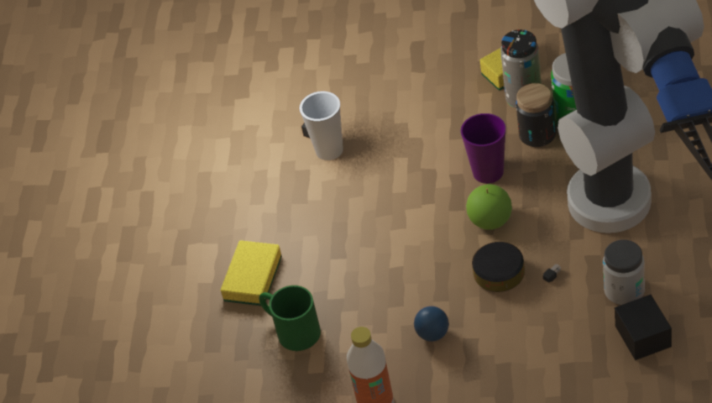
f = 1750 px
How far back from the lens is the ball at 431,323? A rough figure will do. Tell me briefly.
Approximately 9 ft.
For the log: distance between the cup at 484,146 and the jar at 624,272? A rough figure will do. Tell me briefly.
~1 ft
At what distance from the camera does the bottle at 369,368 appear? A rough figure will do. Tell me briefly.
Estimated at 9 ft.
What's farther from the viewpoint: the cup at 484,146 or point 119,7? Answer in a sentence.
Point 119,7, it's more distant.
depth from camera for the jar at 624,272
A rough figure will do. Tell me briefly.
Looks like 9 ft.
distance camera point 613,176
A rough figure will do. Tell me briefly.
9 ft or so.
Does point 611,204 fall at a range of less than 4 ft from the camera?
No
